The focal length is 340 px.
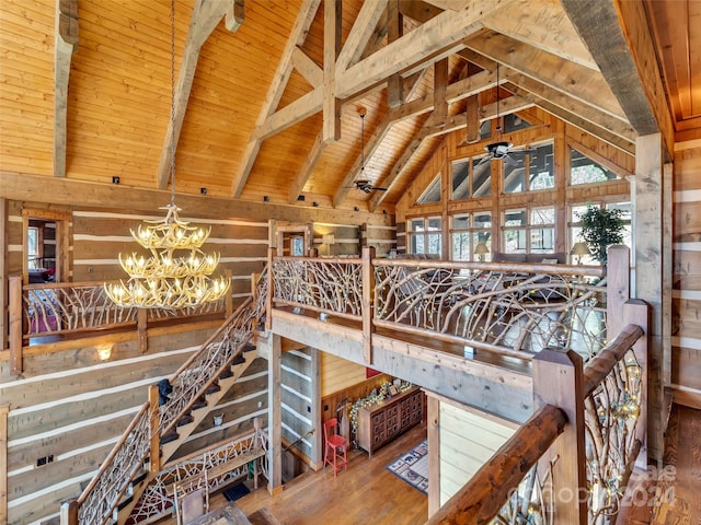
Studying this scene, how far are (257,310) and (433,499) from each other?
4140 mm

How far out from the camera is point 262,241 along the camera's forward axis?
852 centimetres

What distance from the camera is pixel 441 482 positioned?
14.4ft

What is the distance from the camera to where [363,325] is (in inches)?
157

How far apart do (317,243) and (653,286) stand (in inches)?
314

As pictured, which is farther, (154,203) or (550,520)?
(154,203)

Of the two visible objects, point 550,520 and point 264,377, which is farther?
point 264,377

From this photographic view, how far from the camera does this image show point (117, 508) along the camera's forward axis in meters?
5.16

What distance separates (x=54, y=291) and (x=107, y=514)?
331cm

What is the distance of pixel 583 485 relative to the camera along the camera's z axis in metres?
1.12

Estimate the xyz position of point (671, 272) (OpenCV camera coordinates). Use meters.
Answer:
(2.92, 0.09, 3.09)

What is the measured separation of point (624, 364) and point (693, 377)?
2.04m

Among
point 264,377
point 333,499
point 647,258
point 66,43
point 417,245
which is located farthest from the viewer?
point 417,245

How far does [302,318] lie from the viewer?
16.6 feet

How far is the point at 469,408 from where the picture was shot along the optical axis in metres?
3.27

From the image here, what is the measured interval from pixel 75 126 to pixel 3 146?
936mm

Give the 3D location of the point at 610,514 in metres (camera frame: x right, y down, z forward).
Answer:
(1.28, 1.25, 1.67)

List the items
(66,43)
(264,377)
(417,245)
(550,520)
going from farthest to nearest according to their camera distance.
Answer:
1. (417,245)
2. (264,377)
3. (66,43)
4. (550,520)

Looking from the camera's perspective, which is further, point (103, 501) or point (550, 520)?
point (103, 501)

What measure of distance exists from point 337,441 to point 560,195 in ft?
25.3

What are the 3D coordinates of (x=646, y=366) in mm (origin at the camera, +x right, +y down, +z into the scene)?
(1878, 663, 2150)

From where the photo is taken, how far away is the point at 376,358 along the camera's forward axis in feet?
12.8

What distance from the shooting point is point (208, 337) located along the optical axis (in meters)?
6.69
